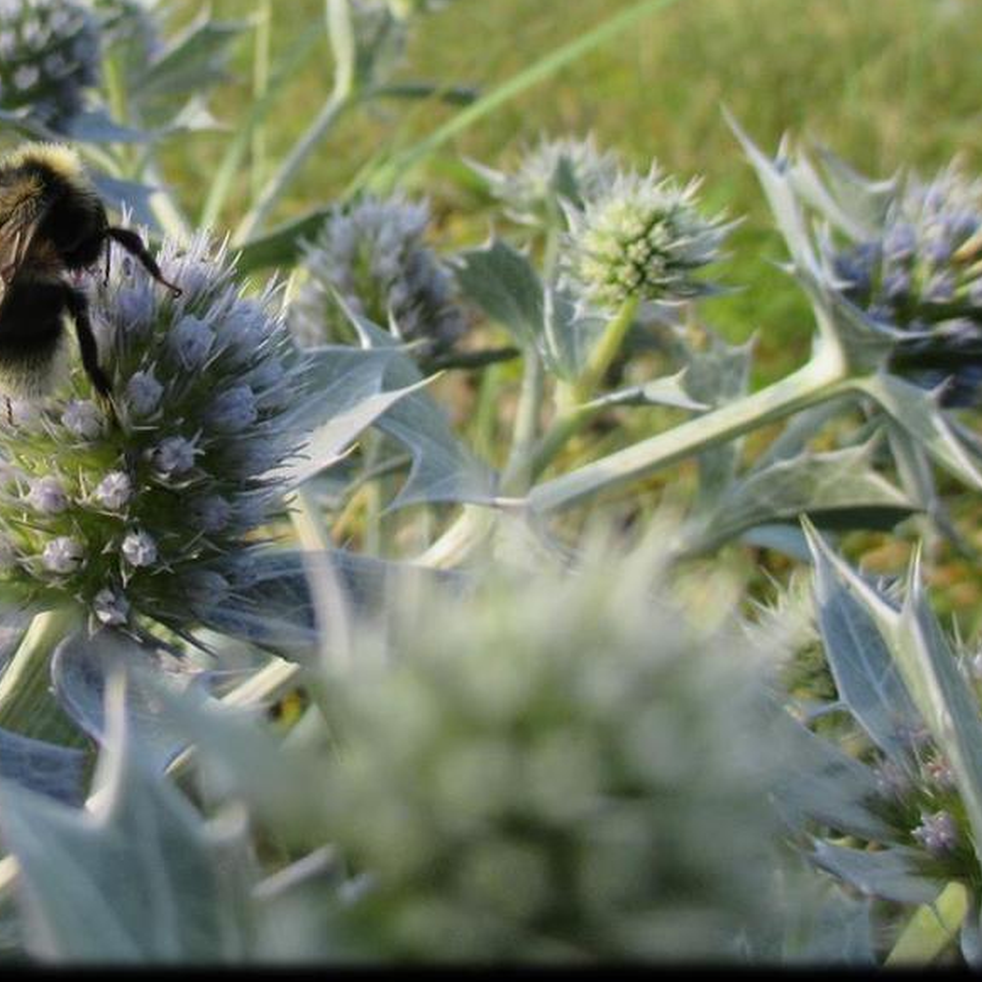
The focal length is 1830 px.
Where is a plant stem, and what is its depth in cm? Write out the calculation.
Position in the image: (696, 434)
Opposite edges: (530, 507), (849, 373)
Size in pixels = √((849 − 530)² + (507 − 373)²) = 346 px
Real size ≈ 2.4 cm
Depth = focal length × real size / size in pixels = 1830 × 2.4 / 346 = 12.7 cm
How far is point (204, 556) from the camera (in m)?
0.106
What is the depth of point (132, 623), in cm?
10.5
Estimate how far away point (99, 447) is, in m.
0.107
